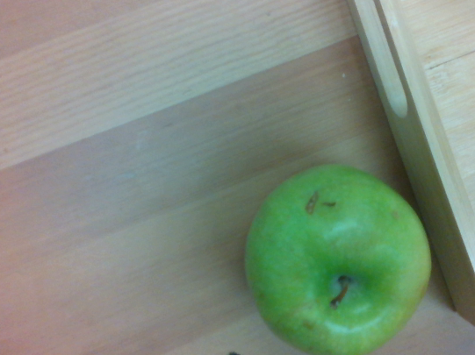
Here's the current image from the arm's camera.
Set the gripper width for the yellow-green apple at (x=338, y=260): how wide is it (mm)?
65 millimetres or so.
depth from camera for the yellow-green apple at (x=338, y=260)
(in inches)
It's roughly 7.0 inches from the lens.
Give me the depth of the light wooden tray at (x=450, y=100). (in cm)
It's 24.6 centimetres away.
